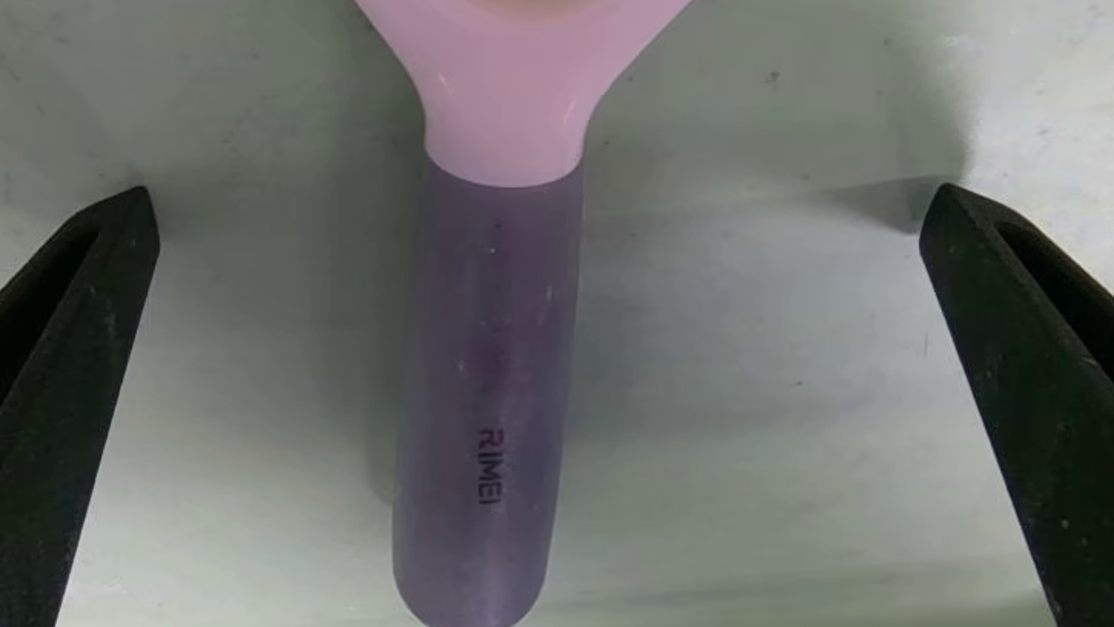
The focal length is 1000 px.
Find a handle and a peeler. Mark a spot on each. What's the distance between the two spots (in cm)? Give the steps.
Handle: pixel (494, 229), depth ≈ 10.7 cm
Peeler: pixel (513, 45), depth ≈ 9.7 cm
Difference across the image ≈ 1.8 cm
Depth difference = 10.7 − 9.7 = 1.0 cm
Total distance = √(difference across the image² + depth difference²) = √(1.8² + 1.0²) = 2.1 cm
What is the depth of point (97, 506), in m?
0.16
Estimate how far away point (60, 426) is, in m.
0.09
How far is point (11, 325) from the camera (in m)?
0.09
